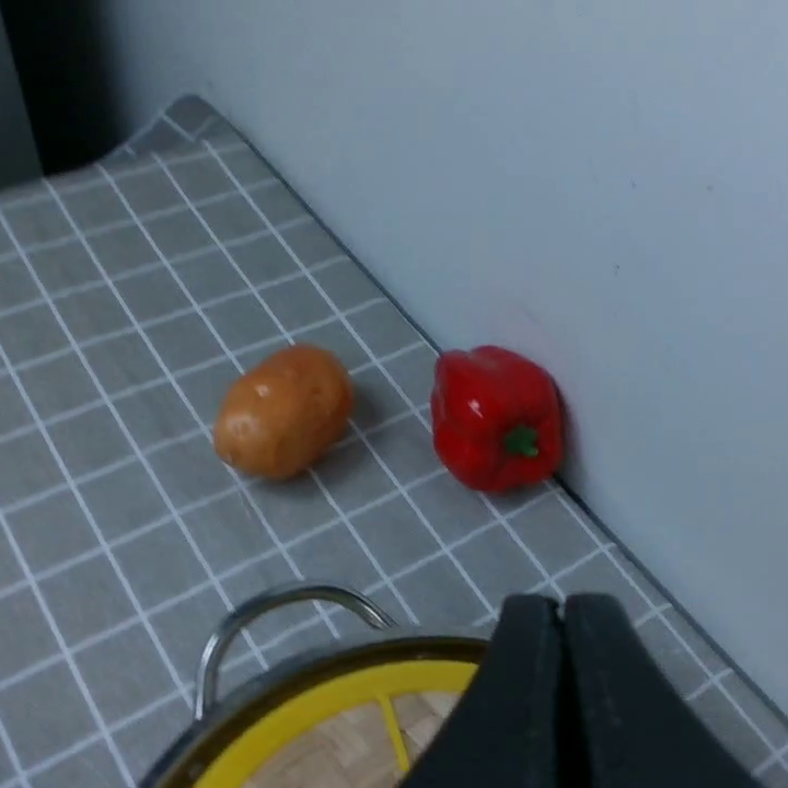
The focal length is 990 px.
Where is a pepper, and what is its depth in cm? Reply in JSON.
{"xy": [498, 419], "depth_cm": 54.8}
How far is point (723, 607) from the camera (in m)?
0.540
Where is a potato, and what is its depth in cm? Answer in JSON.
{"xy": [289, 403], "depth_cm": 54.1}
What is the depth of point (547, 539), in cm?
57.4
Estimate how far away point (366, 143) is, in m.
0.628
